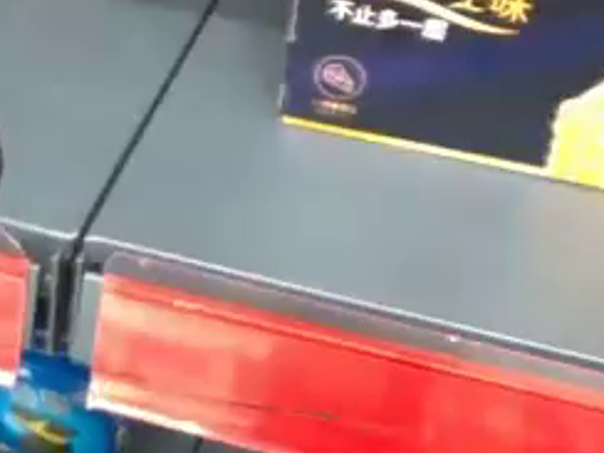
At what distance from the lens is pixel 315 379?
0.238 meters

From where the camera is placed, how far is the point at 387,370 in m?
0.234

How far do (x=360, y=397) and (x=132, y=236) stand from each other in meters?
0.082

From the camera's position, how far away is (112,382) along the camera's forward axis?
0.805 feet

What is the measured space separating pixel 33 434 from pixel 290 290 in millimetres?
423

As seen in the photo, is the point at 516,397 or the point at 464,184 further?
the point at 464,184

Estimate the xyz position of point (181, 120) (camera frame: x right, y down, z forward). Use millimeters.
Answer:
(-43, -38, 286)

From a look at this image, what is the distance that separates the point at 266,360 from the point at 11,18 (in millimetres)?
179

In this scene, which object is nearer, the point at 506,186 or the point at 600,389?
the point at 600,389

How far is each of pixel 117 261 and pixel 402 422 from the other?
0.309 ft

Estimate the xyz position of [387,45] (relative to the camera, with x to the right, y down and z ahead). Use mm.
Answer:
(28, -60, 267)

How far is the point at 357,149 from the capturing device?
290mm

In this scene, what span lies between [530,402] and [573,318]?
0.100 feet

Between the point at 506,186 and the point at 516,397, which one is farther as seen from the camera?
the point at 506,186

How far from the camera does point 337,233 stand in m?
0.257

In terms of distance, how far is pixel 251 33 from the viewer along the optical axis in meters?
0.331

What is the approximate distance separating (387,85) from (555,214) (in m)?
0.072

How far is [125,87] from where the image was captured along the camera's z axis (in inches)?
11.59

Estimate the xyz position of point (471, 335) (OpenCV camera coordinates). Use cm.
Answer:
(4.7, 3.0, 23.4)

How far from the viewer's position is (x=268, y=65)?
0.317 m

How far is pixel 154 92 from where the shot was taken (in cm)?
29.4
